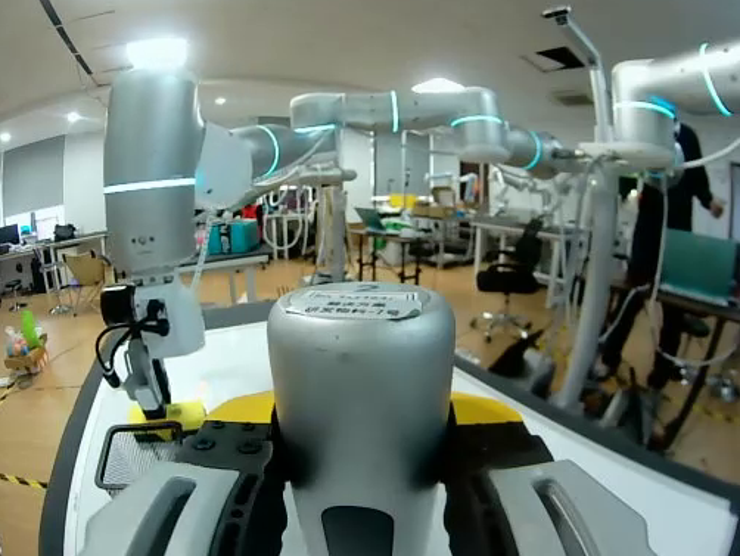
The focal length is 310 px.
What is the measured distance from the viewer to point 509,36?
2.048 meters

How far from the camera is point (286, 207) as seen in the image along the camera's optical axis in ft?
15.762

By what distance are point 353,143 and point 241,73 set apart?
2373mm

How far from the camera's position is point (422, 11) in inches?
73.10

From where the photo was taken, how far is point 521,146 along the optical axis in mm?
698

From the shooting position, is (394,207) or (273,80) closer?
(273,80)

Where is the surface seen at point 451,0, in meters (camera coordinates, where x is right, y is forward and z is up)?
(0.645, 1.650, 2.148)

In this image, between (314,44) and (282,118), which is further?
(282,118)

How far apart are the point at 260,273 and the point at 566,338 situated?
11.868 feet

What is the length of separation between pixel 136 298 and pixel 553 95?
4.806 m

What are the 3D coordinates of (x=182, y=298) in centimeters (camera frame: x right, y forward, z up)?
(-18.8, 27.2, -2.3)

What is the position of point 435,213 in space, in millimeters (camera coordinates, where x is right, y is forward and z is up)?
(925, 4266, 907)

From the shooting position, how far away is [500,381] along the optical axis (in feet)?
1.482

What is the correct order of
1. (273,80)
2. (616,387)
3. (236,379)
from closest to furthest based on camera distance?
(236,379)
(616,387)
(273,80)

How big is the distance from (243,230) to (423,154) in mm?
4435

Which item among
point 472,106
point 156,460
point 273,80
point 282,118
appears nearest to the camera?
point 156,460

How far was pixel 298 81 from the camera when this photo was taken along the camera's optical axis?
3425mm

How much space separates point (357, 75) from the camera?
3.395 metres

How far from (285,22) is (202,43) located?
2.887 feet

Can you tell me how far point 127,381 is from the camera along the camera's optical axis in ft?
0.787

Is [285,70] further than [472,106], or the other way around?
[285,70]

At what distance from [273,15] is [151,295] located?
2798 millimetres

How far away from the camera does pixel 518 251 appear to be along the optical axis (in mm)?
2253
